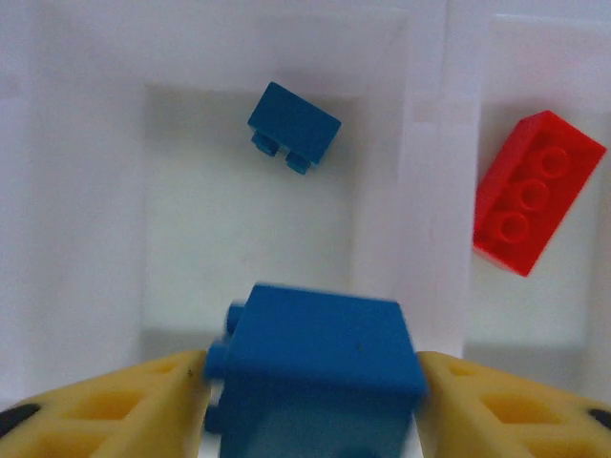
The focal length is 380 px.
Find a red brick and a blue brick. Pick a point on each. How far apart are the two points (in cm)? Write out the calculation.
Red brick: at (537, 191), depth ≈ 15.8 cm
Blue brick: at (320, 348), depth ≈ 7.4 cm
Difference across the image ≈ 10.3 cm
Depth difference = 15.8 - 7.4 = 8.4 cm
Total distance = √(difference across the image² + depth difference²) = √(10.3² + 8.4²) = 13.3 cm
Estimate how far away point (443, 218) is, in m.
0.10
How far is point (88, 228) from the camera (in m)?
0.13
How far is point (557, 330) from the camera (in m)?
0.18
